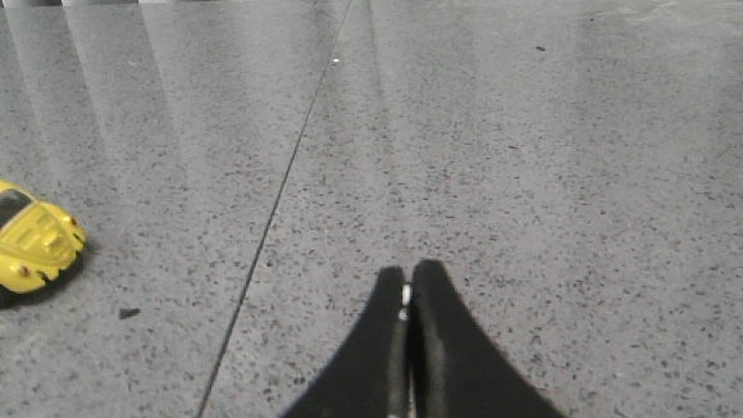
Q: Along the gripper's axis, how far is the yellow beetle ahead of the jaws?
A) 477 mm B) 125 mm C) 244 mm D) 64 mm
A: B
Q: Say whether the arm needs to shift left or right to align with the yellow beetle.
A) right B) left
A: B
